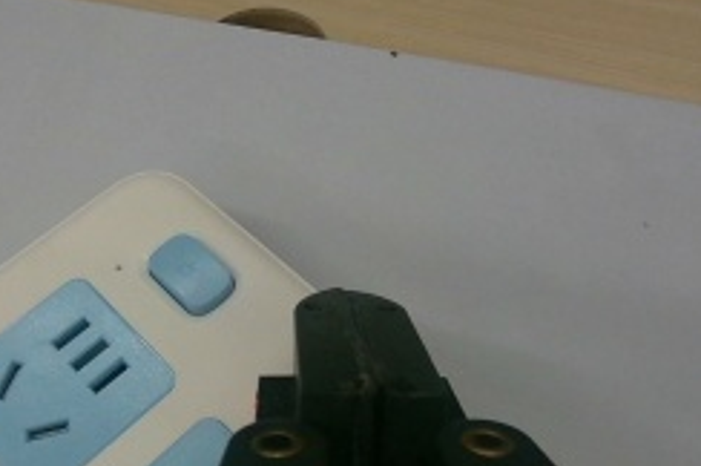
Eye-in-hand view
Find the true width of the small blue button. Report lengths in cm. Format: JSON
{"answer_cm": 1.2}
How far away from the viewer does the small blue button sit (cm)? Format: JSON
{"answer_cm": 12.6}
